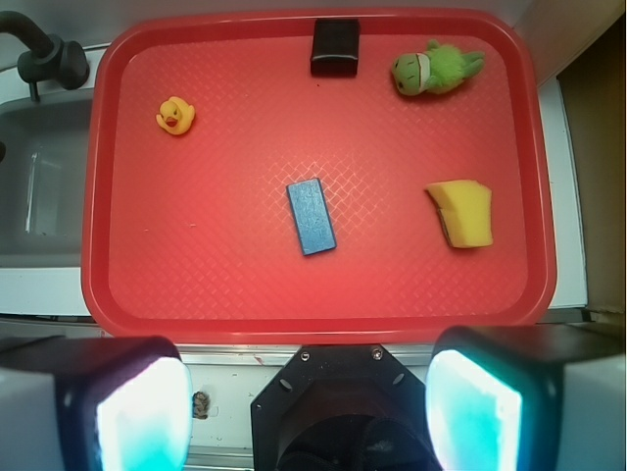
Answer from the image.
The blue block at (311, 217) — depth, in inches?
11.1 inches.
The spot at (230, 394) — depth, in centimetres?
28.4 centimetres.
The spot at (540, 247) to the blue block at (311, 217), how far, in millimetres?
204 millimetres.
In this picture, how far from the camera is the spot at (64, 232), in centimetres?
30.8 centimetres.
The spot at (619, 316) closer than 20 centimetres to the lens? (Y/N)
N.
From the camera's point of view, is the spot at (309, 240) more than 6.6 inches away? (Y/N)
Y.
